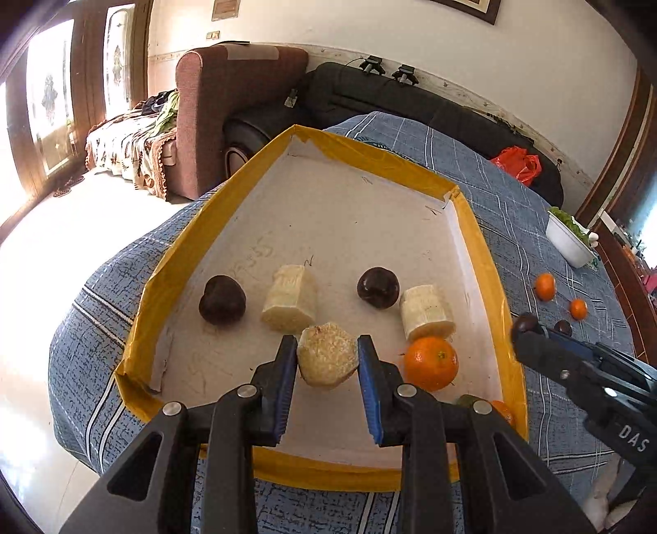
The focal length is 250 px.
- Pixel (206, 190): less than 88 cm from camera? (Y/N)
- N
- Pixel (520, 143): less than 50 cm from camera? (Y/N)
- N
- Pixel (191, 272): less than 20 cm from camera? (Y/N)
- Y
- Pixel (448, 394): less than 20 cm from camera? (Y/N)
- Y
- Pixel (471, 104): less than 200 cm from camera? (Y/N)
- Y
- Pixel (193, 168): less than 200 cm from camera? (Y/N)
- Y
